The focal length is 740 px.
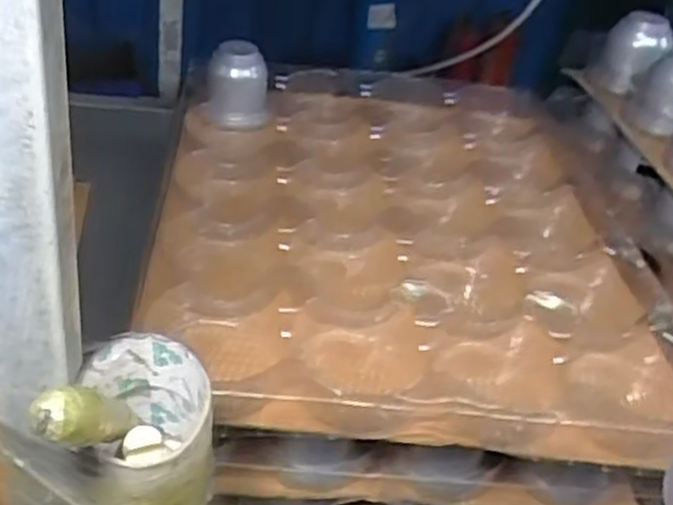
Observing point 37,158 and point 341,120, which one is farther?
point 341,120

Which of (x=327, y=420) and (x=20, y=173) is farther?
(x=327, y=420)

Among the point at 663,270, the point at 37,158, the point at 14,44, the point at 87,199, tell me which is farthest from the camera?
the point at 87,199

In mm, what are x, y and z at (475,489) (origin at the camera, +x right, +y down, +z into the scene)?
(110, 189, 626)

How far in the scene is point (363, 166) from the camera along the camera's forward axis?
80.4 centimetres

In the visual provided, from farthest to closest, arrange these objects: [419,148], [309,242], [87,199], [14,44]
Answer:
1. [87,199]
2. [419,148]
3. [309,242]
4. [14,44]

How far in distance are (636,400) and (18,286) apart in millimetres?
500

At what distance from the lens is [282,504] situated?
60.6 centimetres

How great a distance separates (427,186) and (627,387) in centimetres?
28.2

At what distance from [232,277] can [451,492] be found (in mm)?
251

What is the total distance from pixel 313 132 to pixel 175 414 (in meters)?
0.470

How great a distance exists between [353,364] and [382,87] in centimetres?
44.7

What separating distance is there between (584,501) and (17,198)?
1.715 ft

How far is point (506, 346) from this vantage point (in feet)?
2.109

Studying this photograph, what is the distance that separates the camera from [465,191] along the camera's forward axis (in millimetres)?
835

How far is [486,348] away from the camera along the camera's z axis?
63.8 cm

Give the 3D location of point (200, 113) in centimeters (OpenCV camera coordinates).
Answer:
(-15.6, -15.9, 83.5)

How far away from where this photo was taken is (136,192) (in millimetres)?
1340

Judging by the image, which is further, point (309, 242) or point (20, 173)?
point (309, 242)

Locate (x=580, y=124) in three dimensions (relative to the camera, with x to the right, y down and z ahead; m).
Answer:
(0.313, -0.166, 0.986)

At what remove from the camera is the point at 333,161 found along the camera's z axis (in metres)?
0.816

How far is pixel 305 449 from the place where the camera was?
0.576 m

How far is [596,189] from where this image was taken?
2.919 feet
